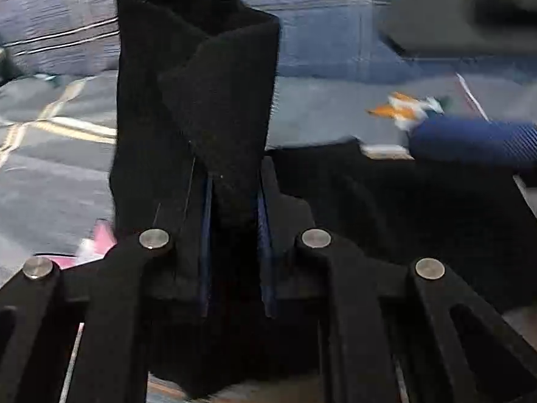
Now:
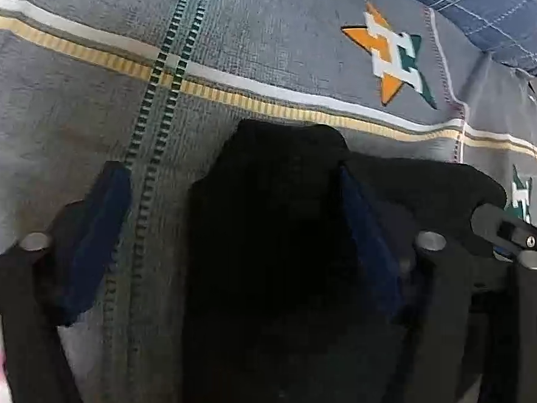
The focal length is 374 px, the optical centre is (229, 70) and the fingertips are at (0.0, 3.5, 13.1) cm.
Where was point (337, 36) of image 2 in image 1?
[365, 116]
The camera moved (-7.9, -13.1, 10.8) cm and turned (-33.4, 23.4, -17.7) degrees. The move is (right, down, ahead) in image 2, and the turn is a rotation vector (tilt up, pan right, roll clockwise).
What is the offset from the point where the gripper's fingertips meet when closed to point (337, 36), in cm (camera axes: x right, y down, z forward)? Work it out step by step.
Match in image 1: (365, 116)
Lens distortion: small
With the camera's turn undone = (365, 116) rotated by (33.4, -23.4, 17.7) degrees = (224, -93)
Parallax in y = -93 - 36 = -129 px
Pixels from centre = -93 - 70 = -163 px
Depth = (focal length · move down - pixels from centre · move ahead) / parallax = (374 · (-13.1) - (-163) · 10.8) / (-129) = (-4899.4 - (-1760.4)) / (-129) = -3139 / (-129) = 24.3 cm
Right of the camera ≈ 7.3 cm
Down from the camera ≈ -2.3 cm
From the fingertips = (right, down, depth) - fingertips = (7.3, -2.3, 24.3) - (0.0, 3.5, 13.1) = (7.3, -5.8, 11.2) cm
Between the fingers? no
